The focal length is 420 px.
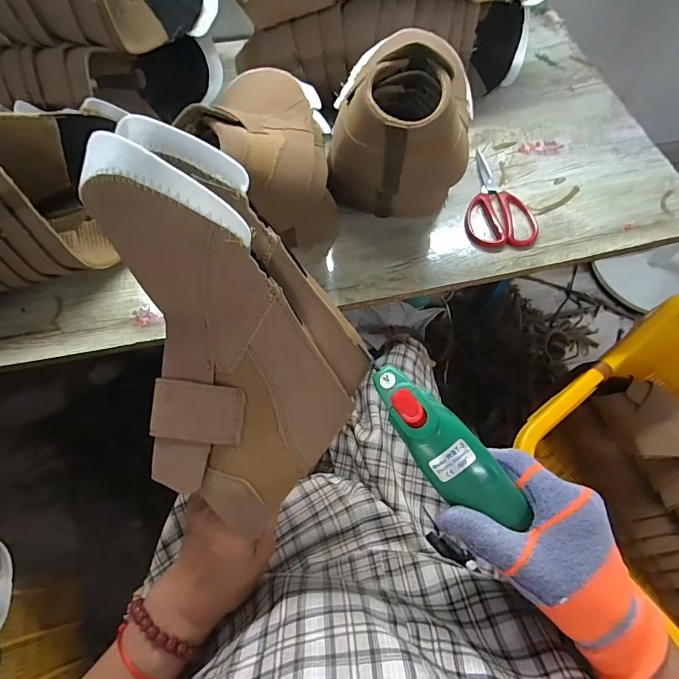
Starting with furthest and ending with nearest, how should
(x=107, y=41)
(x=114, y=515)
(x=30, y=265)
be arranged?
(x=114, y=515)
(x=107, y=41)
(x=30, y=265)

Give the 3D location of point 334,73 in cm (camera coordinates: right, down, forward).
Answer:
(-0.8, -41.5, 65.7)

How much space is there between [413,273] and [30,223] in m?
0.456

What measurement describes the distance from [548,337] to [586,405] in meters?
0.268

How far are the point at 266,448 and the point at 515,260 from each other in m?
0.472

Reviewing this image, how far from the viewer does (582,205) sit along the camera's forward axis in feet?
2.096

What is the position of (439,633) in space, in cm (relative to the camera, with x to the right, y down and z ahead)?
(6.1, 18.0, 25.7)

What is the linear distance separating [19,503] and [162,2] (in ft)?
3.489

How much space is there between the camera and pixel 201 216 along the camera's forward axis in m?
0.240

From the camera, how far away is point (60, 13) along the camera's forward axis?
52.1cm

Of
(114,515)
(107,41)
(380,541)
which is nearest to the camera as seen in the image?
(380,541)

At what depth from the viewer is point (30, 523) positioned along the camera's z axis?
3.153 feet

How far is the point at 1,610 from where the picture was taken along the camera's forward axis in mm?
476

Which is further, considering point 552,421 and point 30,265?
point 552,421

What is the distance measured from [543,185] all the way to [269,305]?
0.583m

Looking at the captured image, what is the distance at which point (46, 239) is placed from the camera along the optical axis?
476 millimetres

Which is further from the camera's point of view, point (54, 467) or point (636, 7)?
point (636, 7)

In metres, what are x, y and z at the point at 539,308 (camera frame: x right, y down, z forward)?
(0.567, -0.088, 1.195)

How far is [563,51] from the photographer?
2.680 ft

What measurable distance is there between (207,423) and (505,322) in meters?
0.974

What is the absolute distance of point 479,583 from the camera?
31.4 centimetres

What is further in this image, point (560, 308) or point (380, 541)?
point (560, 308)

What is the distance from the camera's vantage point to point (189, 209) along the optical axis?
23.8cm
